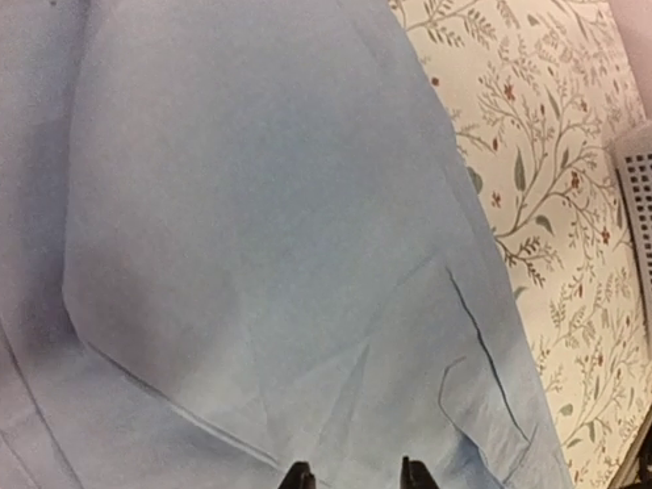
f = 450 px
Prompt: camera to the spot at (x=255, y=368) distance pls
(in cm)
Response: Estimated at 16.3 cm.

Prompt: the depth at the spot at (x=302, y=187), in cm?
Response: Depth: 17.7 cm.

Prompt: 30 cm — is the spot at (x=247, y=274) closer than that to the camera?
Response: yep

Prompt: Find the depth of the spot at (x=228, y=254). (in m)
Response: The camera is 0.158 m from the spot at (x=228, y=254).

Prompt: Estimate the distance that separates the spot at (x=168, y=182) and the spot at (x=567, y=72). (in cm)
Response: Looks like 37.1 cm.

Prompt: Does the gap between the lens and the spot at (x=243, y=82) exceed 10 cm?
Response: yep

